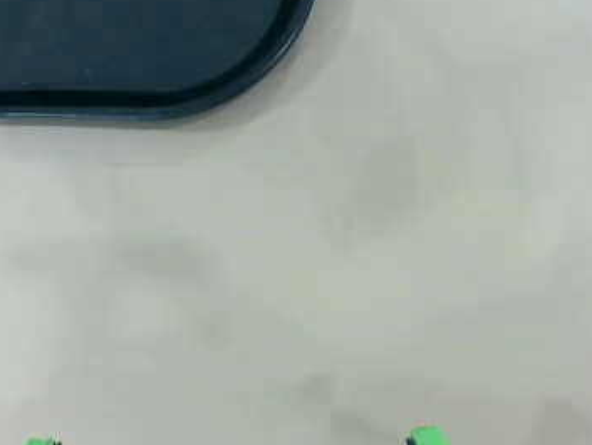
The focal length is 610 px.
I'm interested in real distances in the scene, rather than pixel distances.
The segment joining the spot at (x=502, y=165) and the spot at (x=42, y=160) has a length of 18.0 cm.
From the viewpoint of this photo, the spot at (x=577, y=398) is 20.0 cm away.
The depth at the spot at (x=502, y=165) is 21.1 cm.
The spot at (x=42, y=160) sits 23.6 cm from the camera.
Seen from the camera, the spot at (x=265, y=412) lies at a depth of 21.5 cm.
In camera coordinates, the spot at (x=492, y=424) has a depth of 20.4 cm.
Judging by eye, the spot at (x=508, y=96) is 21.3 cm from the camera.
Judging by eye, the spot at (x=581, y=210) is 20.6 cm from the camera.
